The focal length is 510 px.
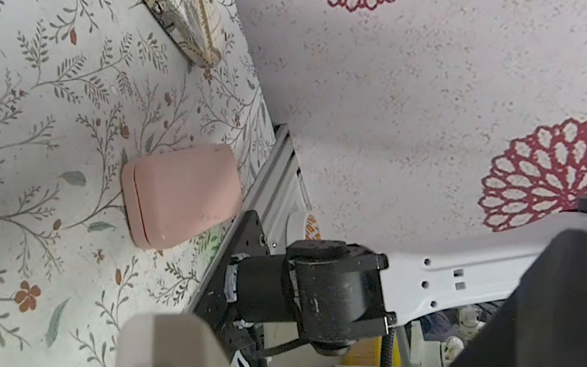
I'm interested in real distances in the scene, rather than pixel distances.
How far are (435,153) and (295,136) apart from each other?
19.9 centimetres

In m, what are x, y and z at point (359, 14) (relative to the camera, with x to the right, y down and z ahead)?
(0.080, -0.211, 0.701)

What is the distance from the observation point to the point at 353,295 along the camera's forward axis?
0.460 metres

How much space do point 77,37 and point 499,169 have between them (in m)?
0.602

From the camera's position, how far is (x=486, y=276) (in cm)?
48.0

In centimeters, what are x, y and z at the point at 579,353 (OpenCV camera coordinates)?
(5.4, 3.1, 11.4)

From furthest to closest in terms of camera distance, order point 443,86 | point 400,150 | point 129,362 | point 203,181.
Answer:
point 400,150
point 443,86
point 203,181
point 129,362

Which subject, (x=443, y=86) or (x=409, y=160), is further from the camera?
(x=409, y=160)

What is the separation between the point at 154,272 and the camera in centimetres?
40.8

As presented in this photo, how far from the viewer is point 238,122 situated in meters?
0.616

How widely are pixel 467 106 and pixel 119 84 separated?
49.8cm

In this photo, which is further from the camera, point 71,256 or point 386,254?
point 386,254

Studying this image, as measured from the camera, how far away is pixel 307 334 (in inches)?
18.81

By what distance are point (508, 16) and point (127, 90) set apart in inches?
19.17

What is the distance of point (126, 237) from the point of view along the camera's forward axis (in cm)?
37.8

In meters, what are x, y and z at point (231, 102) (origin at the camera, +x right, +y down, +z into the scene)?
(-0.079, -0.090, 0.600)

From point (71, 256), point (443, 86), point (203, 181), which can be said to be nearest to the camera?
point (71, 256)

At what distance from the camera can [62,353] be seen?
302 millimetres

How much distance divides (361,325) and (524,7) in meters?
0.426

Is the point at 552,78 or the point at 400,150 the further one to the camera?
the point at 400,150

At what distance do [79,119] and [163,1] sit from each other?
0.494 ft

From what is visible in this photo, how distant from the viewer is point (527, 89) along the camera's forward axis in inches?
27.88

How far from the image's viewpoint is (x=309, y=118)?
784mm
